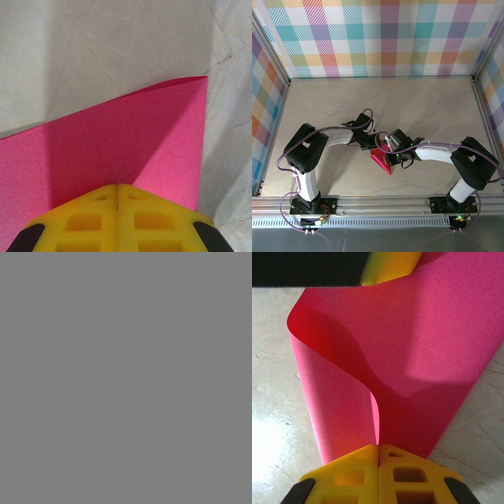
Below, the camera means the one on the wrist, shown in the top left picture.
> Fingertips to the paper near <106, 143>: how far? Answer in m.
0.025
